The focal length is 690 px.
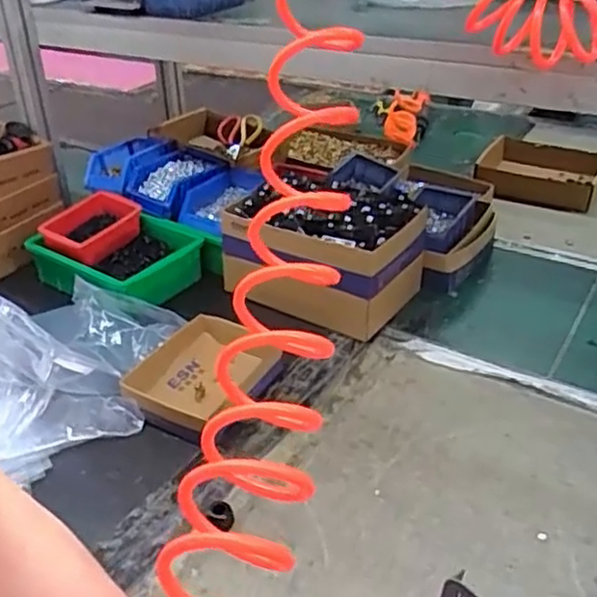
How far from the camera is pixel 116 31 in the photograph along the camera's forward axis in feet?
3.21

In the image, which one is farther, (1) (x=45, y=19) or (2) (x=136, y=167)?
(2) (x=136, y=167)

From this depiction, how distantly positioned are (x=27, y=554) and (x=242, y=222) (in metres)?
0.65

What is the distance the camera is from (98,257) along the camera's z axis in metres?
1.07

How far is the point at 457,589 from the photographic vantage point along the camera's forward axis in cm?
32.4

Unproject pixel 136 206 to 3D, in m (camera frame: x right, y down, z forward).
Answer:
(-0.264, -0.149, 1.106)

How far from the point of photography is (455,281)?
105.0cm

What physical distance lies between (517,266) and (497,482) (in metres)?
0.46

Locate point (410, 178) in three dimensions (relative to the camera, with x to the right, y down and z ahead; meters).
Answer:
(0.210, -0.226, 1.305)

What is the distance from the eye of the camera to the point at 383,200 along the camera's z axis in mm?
984

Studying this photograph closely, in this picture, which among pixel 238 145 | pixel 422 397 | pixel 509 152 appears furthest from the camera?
pixel 509 152

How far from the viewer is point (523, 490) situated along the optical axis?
74.6 centimetres

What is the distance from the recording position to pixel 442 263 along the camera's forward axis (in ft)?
3.35

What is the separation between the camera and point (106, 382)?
2.824 feet

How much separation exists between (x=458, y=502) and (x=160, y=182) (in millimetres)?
708

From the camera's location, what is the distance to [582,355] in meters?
0.91

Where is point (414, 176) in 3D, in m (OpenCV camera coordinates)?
(0.215, -0.228, 1.295)

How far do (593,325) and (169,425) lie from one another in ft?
1.90

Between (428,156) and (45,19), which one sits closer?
(45,19)

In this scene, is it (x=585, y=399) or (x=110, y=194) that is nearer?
(x=585, y=399)

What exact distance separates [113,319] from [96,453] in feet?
0.77

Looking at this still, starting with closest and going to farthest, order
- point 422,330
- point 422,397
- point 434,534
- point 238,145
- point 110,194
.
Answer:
point 434,534, point 422,397, point 422,330, point 110,194, point 238,145

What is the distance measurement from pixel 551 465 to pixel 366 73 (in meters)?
0.48
